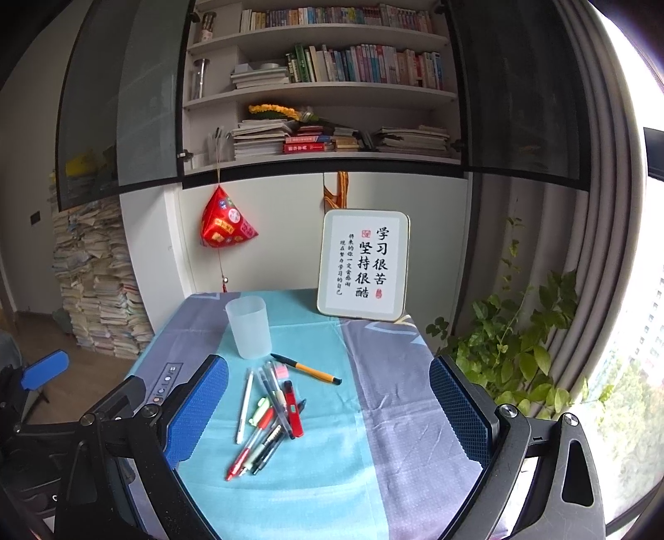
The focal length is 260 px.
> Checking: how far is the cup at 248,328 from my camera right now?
41.2 cm.
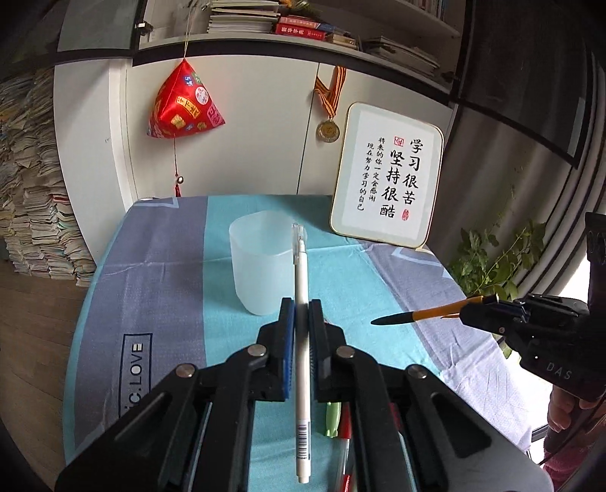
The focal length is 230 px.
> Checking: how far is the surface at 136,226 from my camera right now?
33.1 cm.
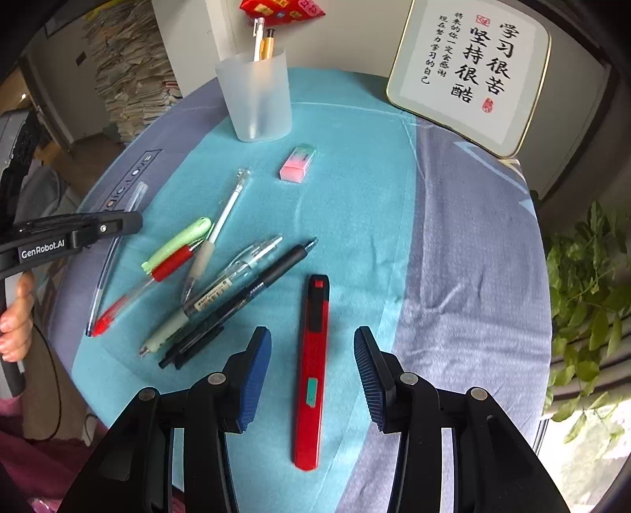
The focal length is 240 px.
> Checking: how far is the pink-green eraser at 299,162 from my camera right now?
20.0 cm.
